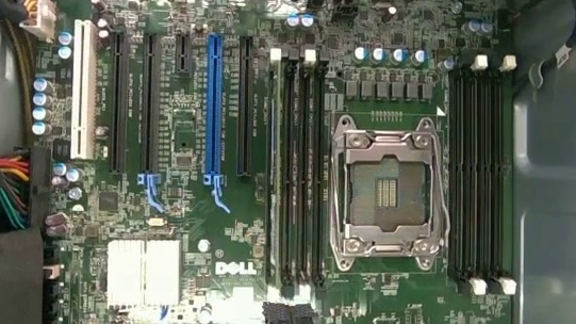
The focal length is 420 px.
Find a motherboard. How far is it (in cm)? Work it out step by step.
Position in the image: (263, 140)
Edges: (54, 186), (509, 179)
Apparent size = √((509 - 54)² + (186 - 179)²) = 455 px
True size ≈ 30.7 cm
Distance from the camera = focal length × true size / apparent size = 420 × 30.7 / 455 = 28.3 cm
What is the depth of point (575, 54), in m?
0.246
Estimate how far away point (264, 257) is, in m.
0.281
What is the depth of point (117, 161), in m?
0.267
